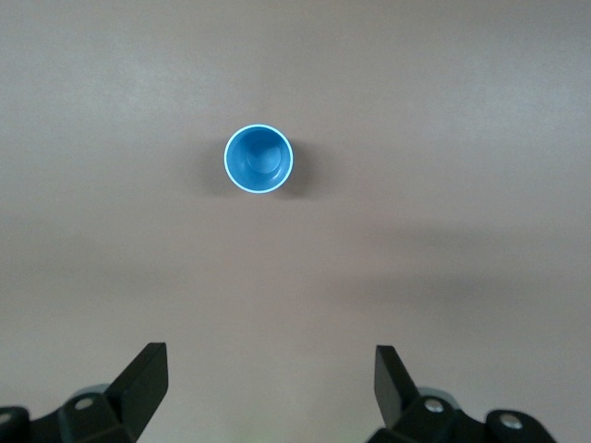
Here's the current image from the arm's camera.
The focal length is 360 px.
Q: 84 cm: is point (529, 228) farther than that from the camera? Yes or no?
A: no
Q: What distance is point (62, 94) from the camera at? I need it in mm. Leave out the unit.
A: 491
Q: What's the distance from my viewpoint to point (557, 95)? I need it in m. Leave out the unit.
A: 0.486
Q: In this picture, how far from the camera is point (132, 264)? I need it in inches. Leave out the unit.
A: 21.4
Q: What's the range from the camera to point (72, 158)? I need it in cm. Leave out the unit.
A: 50.9
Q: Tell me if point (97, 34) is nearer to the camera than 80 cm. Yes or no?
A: yes
